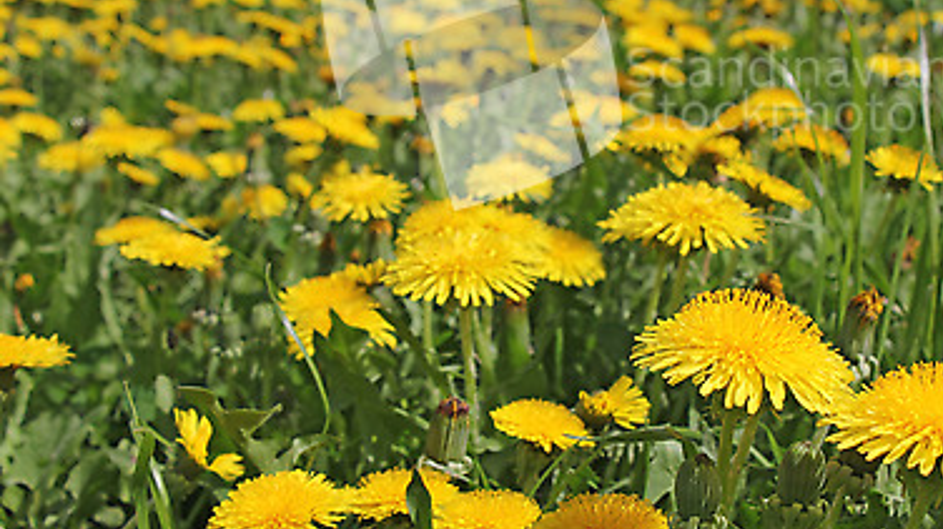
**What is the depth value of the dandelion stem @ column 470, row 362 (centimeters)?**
It's about 37.9 centimeters away.

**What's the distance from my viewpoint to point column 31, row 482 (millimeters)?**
About 421 millimeters from the camera.

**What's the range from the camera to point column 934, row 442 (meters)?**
It's about 0.279 meters away.

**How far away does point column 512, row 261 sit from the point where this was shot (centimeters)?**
I'd estimate 37.3 centimeters.

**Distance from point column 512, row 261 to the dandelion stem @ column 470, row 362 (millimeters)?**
That's roughly 29 millimeters.

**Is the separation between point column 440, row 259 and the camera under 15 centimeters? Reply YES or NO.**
NO.

